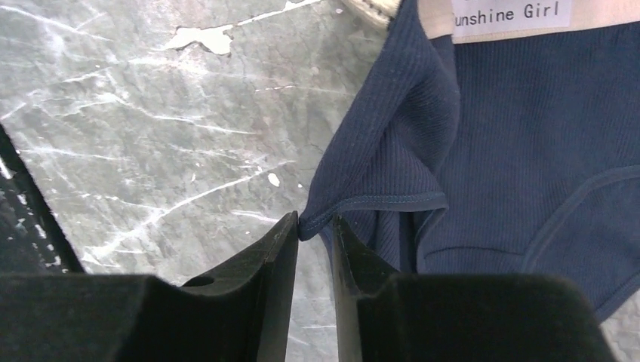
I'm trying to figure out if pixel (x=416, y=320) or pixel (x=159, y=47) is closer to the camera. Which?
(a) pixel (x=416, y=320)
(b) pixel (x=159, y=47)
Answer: (a) pixel (x=416, y=320)
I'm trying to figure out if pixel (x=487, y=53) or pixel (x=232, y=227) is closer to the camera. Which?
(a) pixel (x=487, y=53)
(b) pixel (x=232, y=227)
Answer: (a) pixel (x=487, y=53)
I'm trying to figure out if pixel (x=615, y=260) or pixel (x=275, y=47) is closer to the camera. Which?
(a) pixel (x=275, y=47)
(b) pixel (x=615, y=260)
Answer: (a) pixel (x=275, y=47)
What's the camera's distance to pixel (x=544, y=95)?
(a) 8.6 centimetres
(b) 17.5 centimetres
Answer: (b) 17.5 centimetres
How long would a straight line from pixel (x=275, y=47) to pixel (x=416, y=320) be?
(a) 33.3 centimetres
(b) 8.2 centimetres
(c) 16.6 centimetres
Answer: (c) 16.6 centimetres
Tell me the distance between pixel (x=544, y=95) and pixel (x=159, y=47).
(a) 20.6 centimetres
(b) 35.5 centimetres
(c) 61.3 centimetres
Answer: (a) 20.6 centimetres
